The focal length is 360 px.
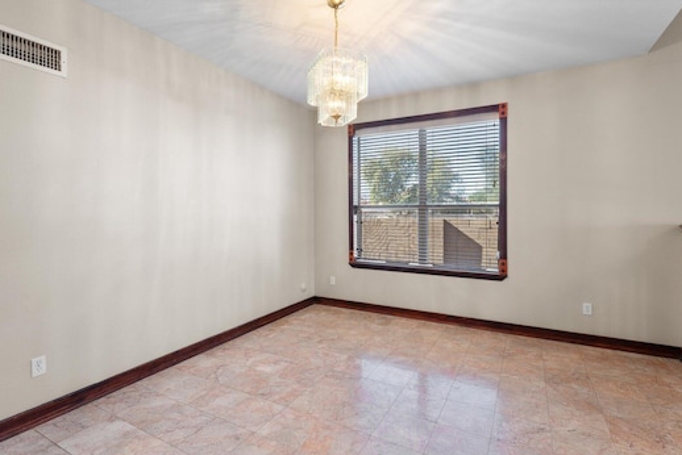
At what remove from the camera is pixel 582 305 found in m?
3.54

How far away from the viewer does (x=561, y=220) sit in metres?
3.59

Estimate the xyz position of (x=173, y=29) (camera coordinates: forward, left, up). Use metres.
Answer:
(2.70, 1.33, 1.57)

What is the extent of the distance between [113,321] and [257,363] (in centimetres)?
115

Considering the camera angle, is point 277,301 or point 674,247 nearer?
point 674,247

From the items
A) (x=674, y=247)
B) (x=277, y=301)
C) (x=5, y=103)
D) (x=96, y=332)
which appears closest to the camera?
(x=5, y=103)

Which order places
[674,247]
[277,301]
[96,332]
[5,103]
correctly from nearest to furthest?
[5,103] → [96,332] → [674,247] → [277,301]

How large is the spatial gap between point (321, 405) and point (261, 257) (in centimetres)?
199

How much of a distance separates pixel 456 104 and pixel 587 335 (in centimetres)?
271

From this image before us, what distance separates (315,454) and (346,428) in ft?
0.94

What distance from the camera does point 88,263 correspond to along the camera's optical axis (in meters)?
2.45

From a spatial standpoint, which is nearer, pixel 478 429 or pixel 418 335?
pixel 478 429

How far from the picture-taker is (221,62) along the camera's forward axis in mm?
3302

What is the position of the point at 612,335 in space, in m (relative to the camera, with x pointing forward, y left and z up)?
(3.43, -2.54, -1.00)

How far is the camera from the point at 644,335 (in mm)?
3319

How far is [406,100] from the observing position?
14.1 feet

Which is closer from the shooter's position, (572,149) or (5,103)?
(5,103)

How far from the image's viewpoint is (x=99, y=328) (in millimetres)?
2528

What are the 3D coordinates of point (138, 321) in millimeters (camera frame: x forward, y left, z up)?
(2800, 1582, -727)

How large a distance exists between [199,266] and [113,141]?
1.29 meters

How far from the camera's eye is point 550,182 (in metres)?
3.61

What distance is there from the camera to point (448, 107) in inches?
160

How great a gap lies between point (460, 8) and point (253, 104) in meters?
2.34
